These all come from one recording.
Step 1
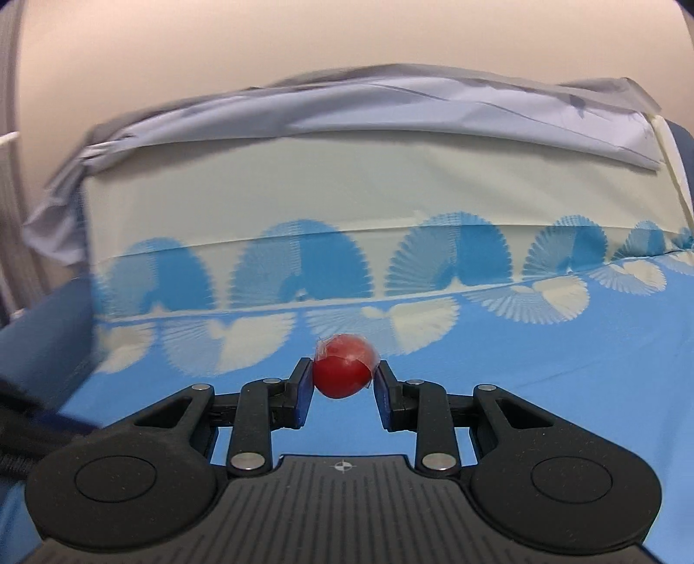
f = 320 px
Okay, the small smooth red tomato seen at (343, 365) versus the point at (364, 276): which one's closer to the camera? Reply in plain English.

That's the small smooth red tomato seen at (343, 365).

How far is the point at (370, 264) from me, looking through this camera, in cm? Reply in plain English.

60.6 centimetres or so.

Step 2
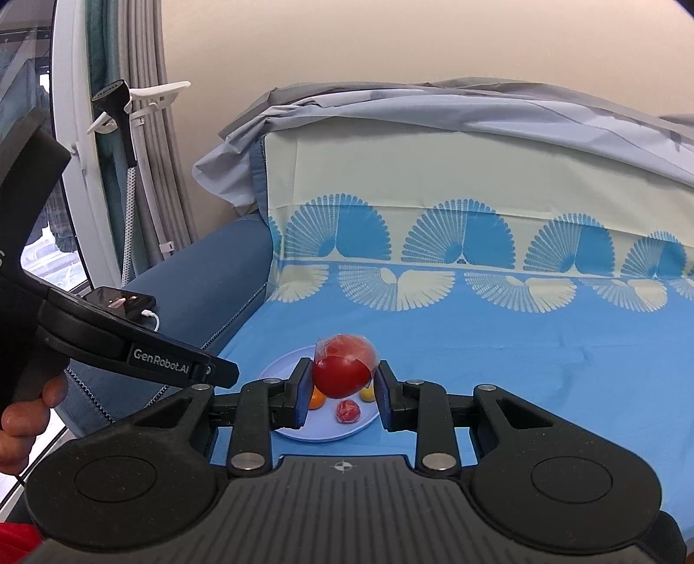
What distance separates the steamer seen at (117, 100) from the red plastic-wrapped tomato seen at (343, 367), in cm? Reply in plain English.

I get 92.5 centimetres.

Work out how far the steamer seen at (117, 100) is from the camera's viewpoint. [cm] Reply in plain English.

Depth: 58.7 centimetres.

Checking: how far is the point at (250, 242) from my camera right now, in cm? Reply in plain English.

The depth is 74.2 centimetres.

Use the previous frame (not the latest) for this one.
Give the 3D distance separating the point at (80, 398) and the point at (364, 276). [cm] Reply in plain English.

About 59.7 centimetres.

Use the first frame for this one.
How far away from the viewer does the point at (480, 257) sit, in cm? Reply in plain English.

It's 60.7 centimetres away.

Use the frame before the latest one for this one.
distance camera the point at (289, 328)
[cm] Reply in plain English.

Roughly 57.8 centimetres.

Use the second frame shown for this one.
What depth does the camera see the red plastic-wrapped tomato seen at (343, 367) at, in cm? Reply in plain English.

I'd estimate 12.8 centimetres.

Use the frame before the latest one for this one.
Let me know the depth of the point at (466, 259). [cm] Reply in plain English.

60.8 centimetres from the camera.

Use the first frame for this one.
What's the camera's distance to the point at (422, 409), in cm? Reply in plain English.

Depth: 8.2 centimetres.

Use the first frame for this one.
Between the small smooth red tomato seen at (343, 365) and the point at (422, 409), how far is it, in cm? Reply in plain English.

5.3 centimetres

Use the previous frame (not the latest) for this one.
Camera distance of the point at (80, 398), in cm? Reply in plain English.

I'd say 41.9 centimetres.

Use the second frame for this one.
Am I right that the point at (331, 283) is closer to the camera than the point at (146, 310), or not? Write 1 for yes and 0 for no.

0

